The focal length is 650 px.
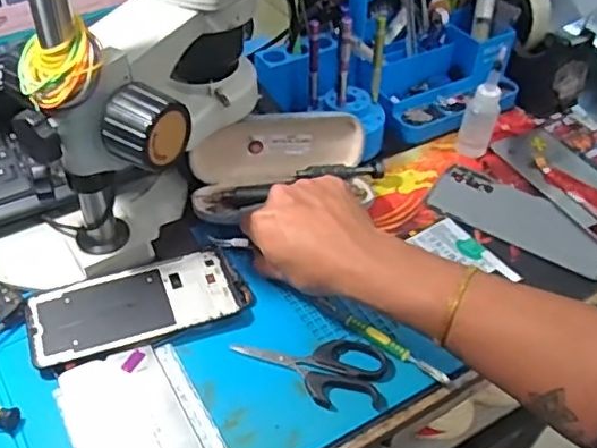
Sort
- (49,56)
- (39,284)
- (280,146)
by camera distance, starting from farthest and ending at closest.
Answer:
(280,146) > (39,284) > (49,56)

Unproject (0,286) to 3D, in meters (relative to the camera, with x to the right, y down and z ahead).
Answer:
(-0.239, 0.050, 0.497)

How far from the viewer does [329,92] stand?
638mm

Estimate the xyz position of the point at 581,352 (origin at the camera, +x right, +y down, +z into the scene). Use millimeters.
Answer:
(159, 73, 379)

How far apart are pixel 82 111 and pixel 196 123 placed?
11.8 cm

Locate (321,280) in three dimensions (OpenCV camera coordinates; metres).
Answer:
(0.015, 0.040, 0.454)

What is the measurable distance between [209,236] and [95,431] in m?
0.193

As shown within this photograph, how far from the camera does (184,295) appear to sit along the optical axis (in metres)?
0.501

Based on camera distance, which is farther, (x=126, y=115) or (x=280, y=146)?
(x=280, y=146)

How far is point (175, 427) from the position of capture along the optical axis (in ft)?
1.410

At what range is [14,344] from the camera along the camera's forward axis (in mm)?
466

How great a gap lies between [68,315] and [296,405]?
186 mm

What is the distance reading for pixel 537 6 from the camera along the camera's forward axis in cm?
71.0

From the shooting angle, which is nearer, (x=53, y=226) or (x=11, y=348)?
(x=11, y=348)

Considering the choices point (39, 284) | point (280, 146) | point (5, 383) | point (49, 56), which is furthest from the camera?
point (280, 146)

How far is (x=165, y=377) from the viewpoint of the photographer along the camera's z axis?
45.6 cm

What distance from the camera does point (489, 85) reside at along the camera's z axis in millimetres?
625

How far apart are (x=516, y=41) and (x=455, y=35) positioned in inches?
2.58

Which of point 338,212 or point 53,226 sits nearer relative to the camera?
point 338,212

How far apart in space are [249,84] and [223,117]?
4.1 centimetres

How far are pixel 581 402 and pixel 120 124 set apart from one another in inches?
12.61

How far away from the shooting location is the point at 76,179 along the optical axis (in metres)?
0.471

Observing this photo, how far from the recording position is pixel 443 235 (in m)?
0.584
